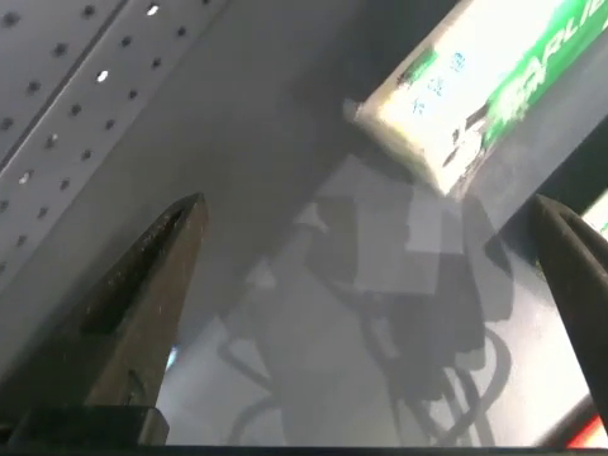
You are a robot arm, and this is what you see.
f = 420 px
What's the camera's distance to point <413, 171>?
A. 20 cm B. 10 cm
A.
Along the viewing direction, how far away is point <67, 426>?
A. 3 cm B. 13 cm C. 7 cm D. 25 cm
C.
camera to point <31, 103> distance pls
A. 11 cm B. 23 cm
B.
